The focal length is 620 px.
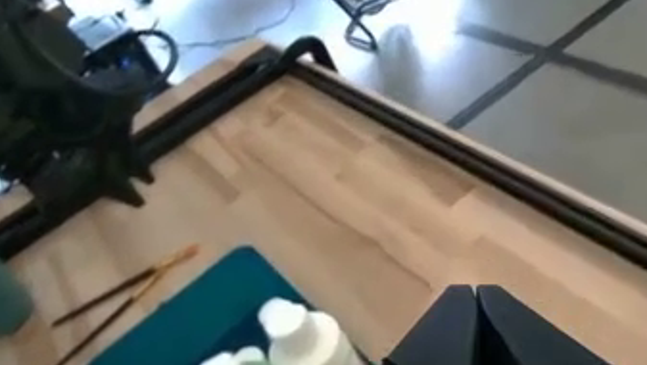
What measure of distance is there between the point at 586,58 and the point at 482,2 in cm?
71.0

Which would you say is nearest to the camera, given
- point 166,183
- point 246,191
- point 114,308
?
point 114,308

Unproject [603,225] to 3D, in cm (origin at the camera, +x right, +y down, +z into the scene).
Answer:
(25.0, 3.8, 52.7)

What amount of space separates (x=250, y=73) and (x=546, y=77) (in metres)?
1.45

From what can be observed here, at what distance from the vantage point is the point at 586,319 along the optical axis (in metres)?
0.48

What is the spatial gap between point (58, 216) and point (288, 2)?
273.6cm

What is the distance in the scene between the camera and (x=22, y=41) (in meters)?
0.56

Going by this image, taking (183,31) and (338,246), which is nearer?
(338,246)

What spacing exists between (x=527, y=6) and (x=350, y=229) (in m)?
2.19

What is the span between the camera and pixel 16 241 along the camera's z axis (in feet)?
2.99

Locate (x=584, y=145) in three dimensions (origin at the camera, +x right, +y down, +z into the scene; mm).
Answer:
(798, -117, 1822)

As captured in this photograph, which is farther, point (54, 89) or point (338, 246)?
point (338, 246)

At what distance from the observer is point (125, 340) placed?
0.59 metres

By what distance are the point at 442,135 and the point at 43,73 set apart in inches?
15.61

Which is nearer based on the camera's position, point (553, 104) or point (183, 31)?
point (553, 104)

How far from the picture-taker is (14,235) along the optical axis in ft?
2.99

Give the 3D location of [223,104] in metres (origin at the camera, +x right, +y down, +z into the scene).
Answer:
(-0.144, -0.116, 0.983)

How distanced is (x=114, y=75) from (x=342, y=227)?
0.877 ft

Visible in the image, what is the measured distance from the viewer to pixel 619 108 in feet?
6.18

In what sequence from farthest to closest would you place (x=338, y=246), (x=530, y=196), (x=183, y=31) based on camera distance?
(x=183, y=31), (x=338, y=246), (x=530, y=196)

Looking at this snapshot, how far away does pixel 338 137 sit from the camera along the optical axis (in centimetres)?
81.7

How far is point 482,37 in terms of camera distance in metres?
2.50

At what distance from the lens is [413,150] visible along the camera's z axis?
0.73 meters
